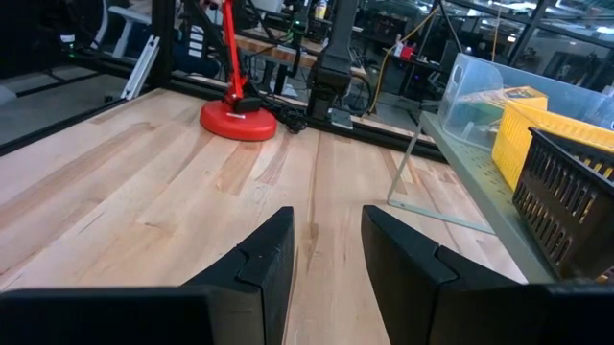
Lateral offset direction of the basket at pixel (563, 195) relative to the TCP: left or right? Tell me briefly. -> Aligning the TCP with the basket at pixel (563, 195) requires a shift to the right.
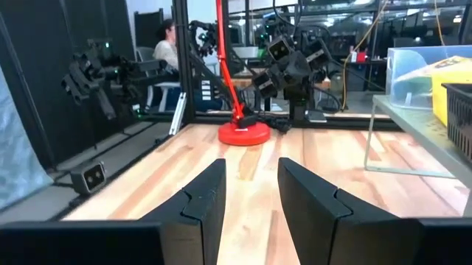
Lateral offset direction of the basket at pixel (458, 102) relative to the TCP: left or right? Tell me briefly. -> Aligning the TCP with the basket at pixel (458, 102) requires a shift to the right.
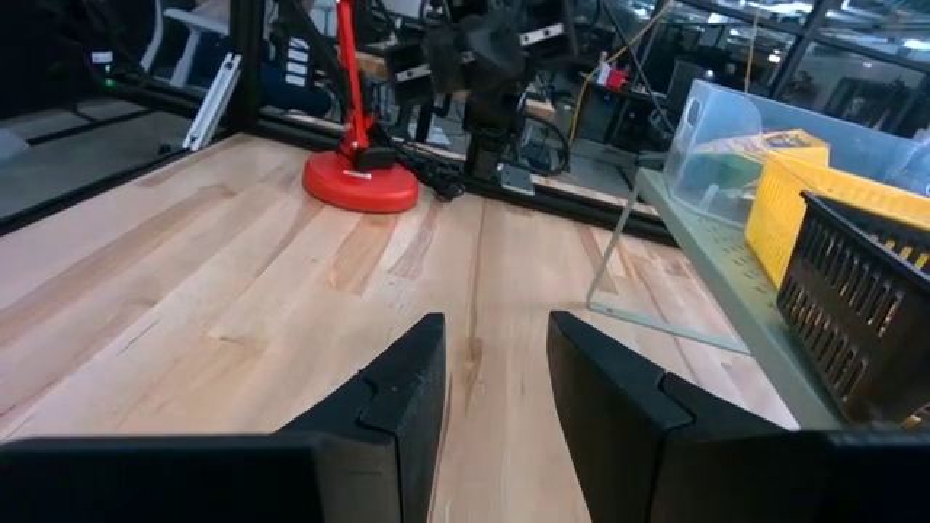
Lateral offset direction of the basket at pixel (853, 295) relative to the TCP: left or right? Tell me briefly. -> Aligning the TCP with the basket at pixel (853, 295) requires a shift to the right.
